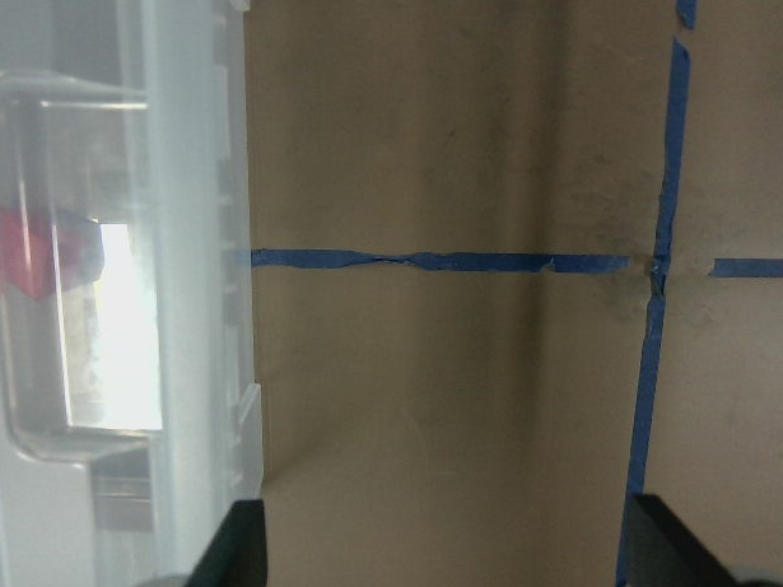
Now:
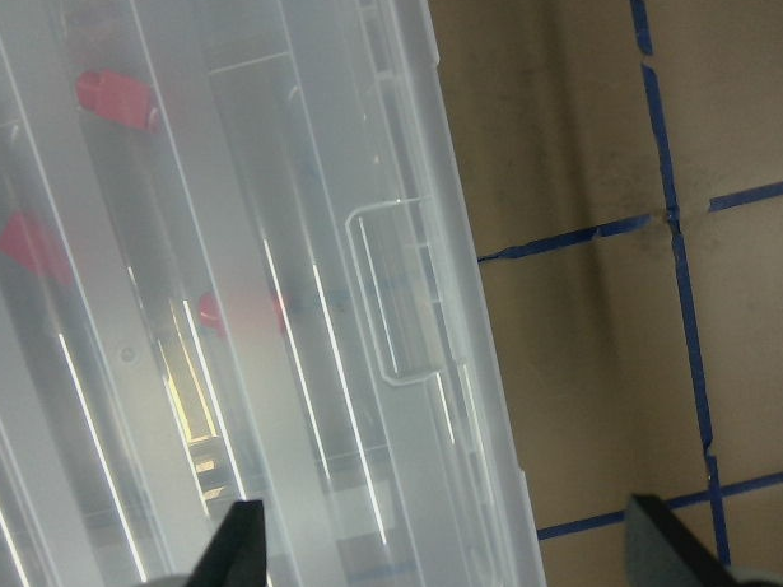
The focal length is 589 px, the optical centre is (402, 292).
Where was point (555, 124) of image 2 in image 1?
[530, 92]
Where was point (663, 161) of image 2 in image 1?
[668, 187]
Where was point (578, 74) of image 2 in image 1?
[581, 29]
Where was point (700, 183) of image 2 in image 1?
[709, 233]
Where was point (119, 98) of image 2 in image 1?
out of view
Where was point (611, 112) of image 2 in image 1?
[613, 98]
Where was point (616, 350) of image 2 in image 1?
[535, 431]
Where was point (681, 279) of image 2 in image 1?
[648, 358]
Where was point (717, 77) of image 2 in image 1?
[773, 88]
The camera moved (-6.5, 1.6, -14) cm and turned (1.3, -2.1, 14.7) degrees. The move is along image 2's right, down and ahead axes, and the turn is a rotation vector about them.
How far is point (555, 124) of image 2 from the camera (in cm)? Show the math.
Same point in image 1: (530, 92)
Lens distortion: small
Corrected for the turn = (530, 92) rotated by (-1.3, 2.1, -14.7) degrees = (498, 77)
Disparity in x = 498 - 555 = -57 px
Pixels from centre = 498 - 402 = 96 px
Depth = (focal length * move right - pixels from centre * move ahead) / disparity = (589 * (-6.5) - 96 * (-14)) / (-57) = (-3828.5 - (-1344)) / (-57) = -2484.5 / (-57) = 43.6 cm
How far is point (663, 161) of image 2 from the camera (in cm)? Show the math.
Same point in image 1: (668, 187)
Lens distortion: small
Corrected for the turn = (668, 187) rotated by (-1.3, 2.1, -14.7) degrees = (658, 132)
Disparity in y = 132 - 161 = -29 px
Pixels from centre = 132 - 292 = -160 px
Depth = (focal length * move down - pixels from centre * move ahead) / disparity = (589 * 1.6 - (-160) * (-14)) / (-29) = (942.4 - 2240) / (-29) = -1297.6 / (-29) = 44.7 cm
